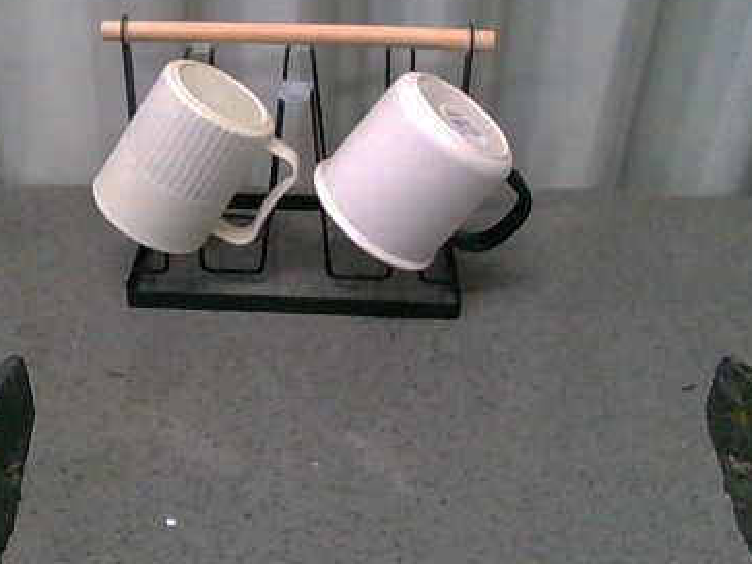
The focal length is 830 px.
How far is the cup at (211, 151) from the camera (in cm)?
51.9
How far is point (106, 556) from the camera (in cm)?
39.4
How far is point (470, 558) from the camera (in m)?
0.39
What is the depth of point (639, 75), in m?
0.68
